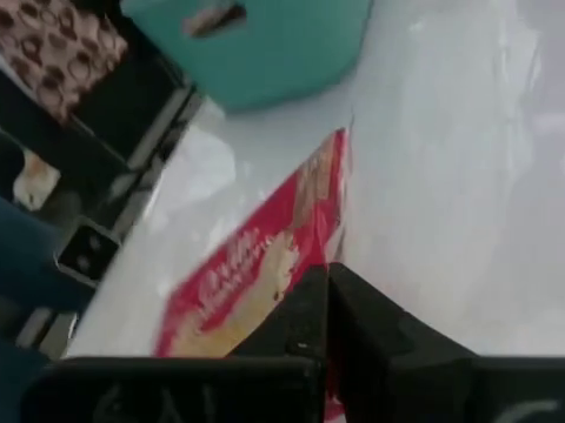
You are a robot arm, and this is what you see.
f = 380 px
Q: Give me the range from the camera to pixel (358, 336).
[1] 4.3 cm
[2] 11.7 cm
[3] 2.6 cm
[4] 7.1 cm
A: [4] 7.1 cm
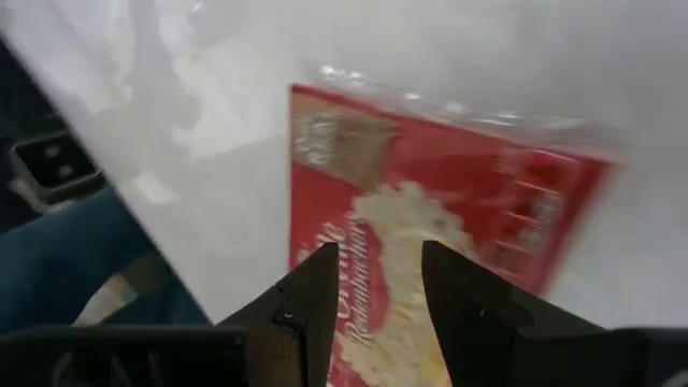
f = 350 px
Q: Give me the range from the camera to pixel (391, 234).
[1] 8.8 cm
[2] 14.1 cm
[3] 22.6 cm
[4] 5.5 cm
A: [2] 14.1 cm
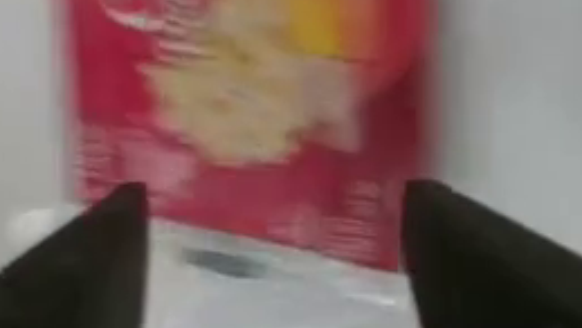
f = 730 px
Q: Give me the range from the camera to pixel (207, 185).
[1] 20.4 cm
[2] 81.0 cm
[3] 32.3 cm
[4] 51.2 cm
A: [1] 20.4 cm
